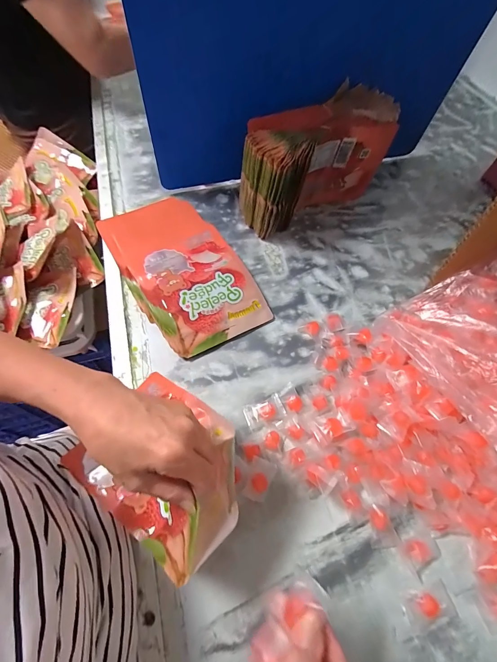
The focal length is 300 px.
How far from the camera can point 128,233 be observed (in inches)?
21.81

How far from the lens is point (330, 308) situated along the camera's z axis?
19.91 inches

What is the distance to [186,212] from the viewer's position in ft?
1.897

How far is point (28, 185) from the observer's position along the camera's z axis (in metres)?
0.675

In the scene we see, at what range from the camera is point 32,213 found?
646mm

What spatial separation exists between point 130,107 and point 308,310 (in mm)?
759

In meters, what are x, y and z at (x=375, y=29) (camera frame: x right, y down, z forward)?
(0.173, -0.410, 0.412)

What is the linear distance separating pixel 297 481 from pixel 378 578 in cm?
12.9

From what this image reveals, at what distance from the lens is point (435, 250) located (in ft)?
1.927

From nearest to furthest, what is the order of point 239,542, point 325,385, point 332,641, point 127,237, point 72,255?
point 332,641
point 239,542
point 325,385
point 127,237
point 72,255

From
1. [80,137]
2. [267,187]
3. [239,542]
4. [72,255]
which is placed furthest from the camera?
[80,137]

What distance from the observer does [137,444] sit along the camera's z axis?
0.743ft

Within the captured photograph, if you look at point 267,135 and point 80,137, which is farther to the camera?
point 80,137

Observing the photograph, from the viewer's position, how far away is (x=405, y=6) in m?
0.396

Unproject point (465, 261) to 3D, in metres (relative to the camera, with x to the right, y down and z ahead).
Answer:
(0.285, -0.092, 0.397)

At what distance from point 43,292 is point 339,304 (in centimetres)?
54.5

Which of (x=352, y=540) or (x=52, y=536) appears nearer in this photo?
(x=52, y=536)

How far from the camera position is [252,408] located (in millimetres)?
415

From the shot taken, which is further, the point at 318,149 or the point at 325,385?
the point at 318,149

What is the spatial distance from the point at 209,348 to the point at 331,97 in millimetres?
473

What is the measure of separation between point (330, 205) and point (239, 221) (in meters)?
0.196

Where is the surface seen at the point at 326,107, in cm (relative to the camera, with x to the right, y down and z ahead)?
(13.4, -38.2, 51.6)

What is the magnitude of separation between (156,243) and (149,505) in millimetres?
405
